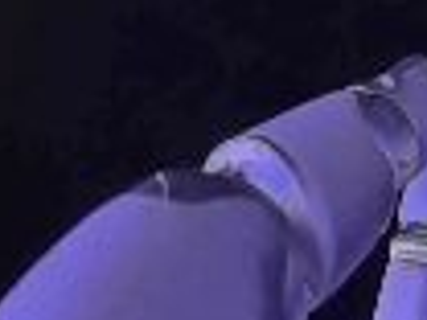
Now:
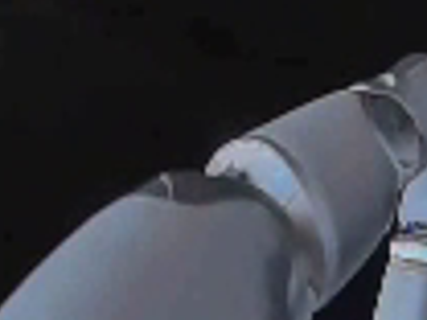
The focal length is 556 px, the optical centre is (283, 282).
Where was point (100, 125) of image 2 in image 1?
[101, 48]
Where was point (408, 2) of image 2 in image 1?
out of view
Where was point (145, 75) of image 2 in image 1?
out of view
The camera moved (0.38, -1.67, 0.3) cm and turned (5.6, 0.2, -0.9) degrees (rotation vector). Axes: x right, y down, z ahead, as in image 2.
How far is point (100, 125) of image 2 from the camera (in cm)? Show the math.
Same point in image 1: (101, 48)
Lens distortion: too large to triangulate
Depth ~ 75.9 cm
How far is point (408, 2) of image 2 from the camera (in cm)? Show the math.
Same point in image 1: out of view, so can't triangulate
Depth ~ 71.7 cm
